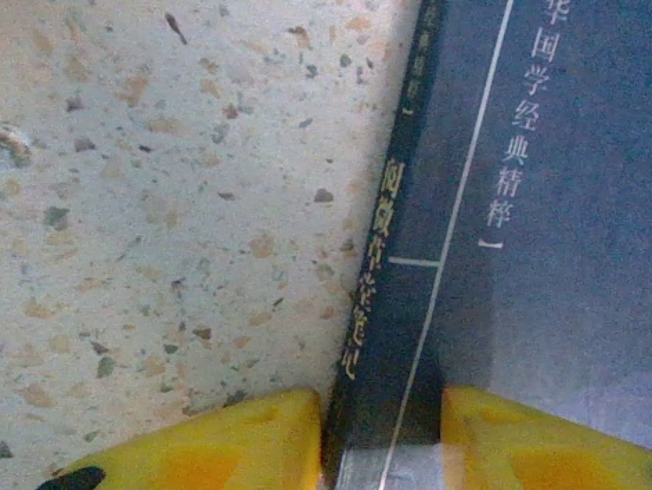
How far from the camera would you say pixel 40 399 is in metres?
0.077

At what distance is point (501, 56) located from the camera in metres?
0.076

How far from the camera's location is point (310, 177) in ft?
0.261

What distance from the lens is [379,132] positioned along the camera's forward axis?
0.081 m

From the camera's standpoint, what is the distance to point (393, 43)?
77 mm

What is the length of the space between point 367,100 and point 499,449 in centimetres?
5.1

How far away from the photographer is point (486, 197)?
8.1cm

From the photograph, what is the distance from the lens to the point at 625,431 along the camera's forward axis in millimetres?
102

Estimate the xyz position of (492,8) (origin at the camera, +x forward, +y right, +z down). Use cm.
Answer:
(7.3, 2.4, -3.4)

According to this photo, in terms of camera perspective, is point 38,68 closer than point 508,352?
Yes

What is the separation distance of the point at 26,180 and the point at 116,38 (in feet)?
0.067

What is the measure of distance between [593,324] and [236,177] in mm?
67

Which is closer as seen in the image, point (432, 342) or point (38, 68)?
point (38, 68)

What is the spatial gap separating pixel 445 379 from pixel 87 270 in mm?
56

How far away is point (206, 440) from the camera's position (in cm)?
7.3

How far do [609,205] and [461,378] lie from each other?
0.039 meters

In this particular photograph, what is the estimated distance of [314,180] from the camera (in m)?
0.080

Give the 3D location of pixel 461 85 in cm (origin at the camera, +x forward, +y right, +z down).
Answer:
(7.5, 2.0, -2.3)

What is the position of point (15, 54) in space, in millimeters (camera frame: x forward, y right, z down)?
(62, -35, -22)

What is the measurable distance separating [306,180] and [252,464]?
38mm
